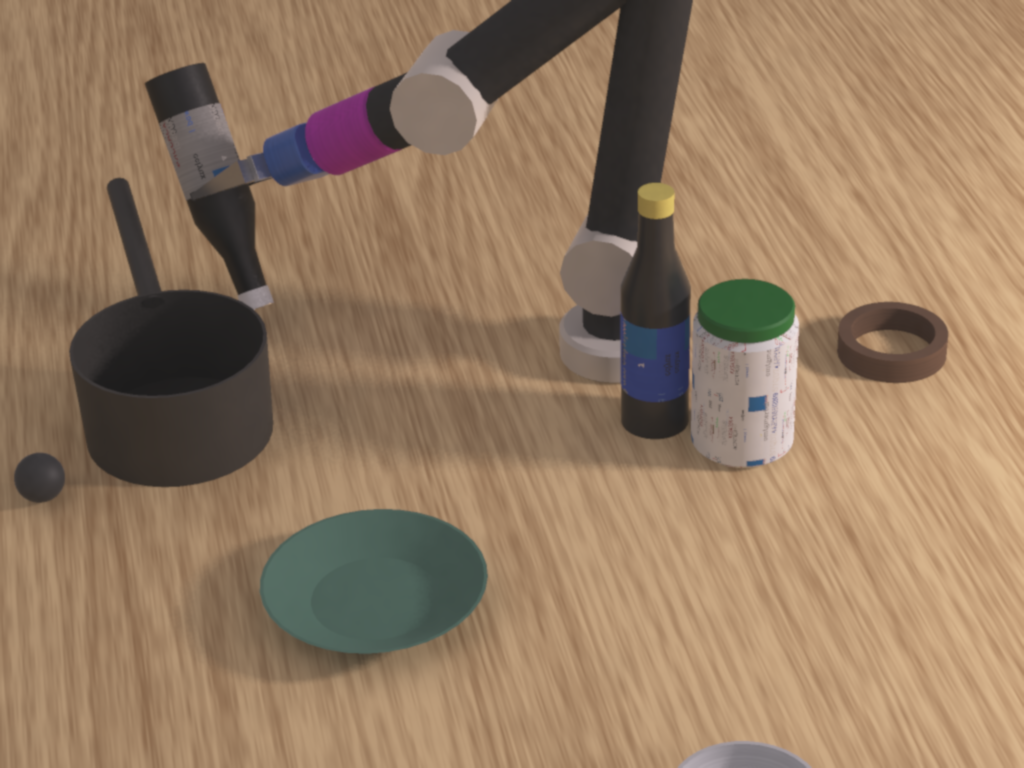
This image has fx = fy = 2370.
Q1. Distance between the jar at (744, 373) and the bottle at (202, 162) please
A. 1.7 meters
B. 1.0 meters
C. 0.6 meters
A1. C.

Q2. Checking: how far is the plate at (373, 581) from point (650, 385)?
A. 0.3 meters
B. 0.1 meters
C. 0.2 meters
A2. A.

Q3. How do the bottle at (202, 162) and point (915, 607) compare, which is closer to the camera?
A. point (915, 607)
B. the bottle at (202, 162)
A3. A.

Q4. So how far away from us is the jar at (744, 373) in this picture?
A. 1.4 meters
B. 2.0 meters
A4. B.

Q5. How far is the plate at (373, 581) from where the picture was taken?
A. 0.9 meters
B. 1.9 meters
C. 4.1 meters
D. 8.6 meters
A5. B.

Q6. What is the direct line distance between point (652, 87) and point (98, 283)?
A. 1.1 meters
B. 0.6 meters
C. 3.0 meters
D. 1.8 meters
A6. B.

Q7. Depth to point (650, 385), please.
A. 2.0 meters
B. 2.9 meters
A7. A.

